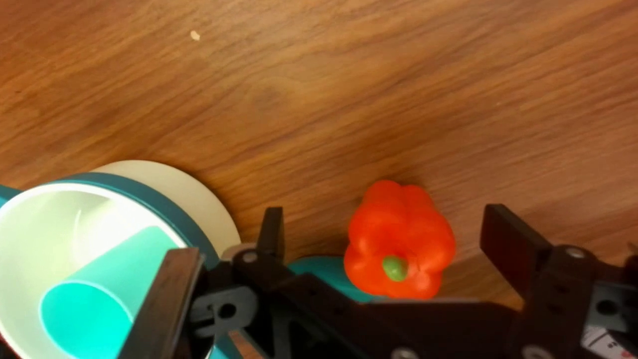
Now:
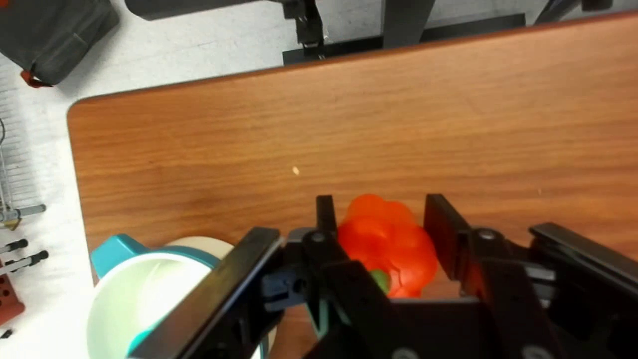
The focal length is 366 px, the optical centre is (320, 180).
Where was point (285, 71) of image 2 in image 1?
out of view
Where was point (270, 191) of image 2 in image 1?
[174, 77]
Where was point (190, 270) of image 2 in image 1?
[123, 208]
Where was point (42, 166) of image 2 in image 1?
hidden
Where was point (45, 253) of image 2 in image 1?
hidden
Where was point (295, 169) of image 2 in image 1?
[193, 34]
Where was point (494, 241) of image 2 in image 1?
on the gripper
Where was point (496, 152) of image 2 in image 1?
out of view
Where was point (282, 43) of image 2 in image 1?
out of view
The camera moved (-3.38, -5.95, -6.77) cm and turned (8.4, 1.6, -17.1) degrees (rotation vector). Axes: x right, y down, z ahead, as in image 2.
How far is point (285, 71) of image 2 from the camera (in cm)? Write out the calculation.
In image 1: out of view, so can't triangulate
Depth by eye ~ 27.1 cm
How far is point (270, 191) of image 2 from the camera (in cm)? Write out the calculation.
In image 1: (174, 77)
Lens distortion: small
Without the rotation = (174, 77) rotated by (-8.4, -1.6, 17.1) degrees = (196, 93)
Parallax in y = 93 - 191 = -98 px
Pixels from centre = 93 - 180 = -87 px
Depth = (focal length * move down - pixels from centre * move ahead) / parallax = (366 * (-5.95) - (-87) * (-6.77)) / (-98) = (-2177.7 - 588.99) / (-98) = -2766.69 / (-98) = 28.2 cm
